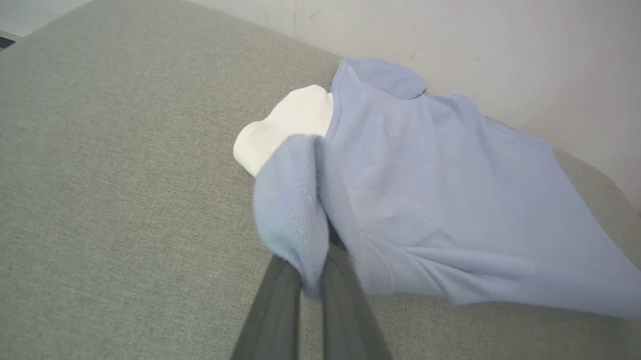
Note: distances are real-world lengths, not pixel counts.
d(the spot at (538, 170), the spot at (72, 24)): 27.4 inches
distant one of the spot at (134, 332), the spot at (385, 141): the spot at (385, 141)
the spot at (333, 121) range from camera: 10.9 inches
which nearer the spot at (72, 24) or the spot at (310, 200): the spot at (310, 200)
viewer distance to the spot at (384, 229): 8.5 inches
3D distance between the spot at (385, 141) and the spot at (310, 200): 8.5 inches
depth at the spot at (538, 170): 15.0 inches
